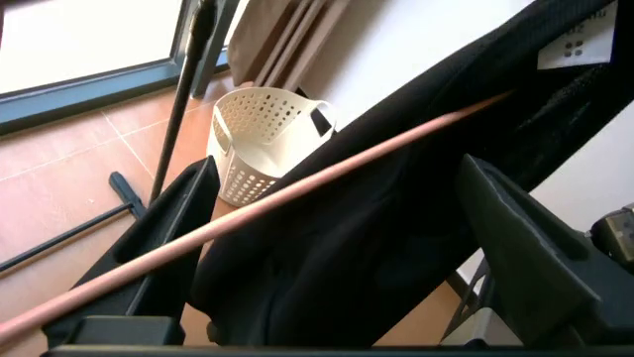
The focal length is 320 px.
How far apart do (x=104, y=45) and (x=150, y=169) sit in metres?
0.48

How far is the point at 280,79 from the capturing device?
4.670ft

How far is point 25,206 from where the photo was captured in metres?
0.92

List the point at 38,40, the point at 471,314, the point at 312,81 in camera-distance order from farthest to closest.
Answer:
the point at 312,81 > the point at 38,40 > the point at 471,314

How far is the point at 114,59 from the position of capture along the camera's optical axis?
48.22 inches

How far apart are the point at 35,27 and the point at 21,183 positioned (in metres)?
0.47

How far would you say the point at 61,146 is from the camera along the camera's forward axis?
1043mm

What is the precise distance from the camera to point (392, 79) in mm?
1316

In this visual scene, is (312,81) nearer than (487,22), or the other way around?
(487,22)

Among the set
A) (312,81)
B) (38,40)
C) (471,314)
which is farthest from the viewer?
(312,81)

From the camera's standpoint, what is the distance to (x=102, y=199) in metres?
1.02

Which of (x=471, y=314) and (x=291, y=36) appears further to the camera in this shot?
(x=291, y=36)

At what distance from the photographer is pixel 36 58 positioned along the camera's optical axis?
102.1 centimetres

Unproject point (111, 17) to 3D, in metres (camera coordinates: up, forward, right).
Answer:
(0.554, 1.097, -0.697)

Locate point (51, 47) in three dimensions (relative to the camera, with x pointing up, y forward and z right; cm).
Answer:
(42.4, 102.9, -85.0)

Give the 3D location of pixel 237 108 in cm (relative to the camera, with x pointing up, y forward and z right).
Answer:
(25.4, 117.5, -27.9)

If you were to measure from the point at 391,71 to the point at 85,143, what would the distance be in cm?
116.1

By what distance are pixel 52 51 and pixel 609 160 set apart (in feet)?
5.96

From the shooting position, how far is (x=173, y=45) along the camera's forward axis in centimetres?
133.9

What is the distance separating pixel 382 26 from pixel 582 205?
0.96 metres

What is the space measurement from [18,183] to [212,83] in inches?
32.95

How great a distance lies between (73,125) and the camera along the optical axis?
109.5 centimetres
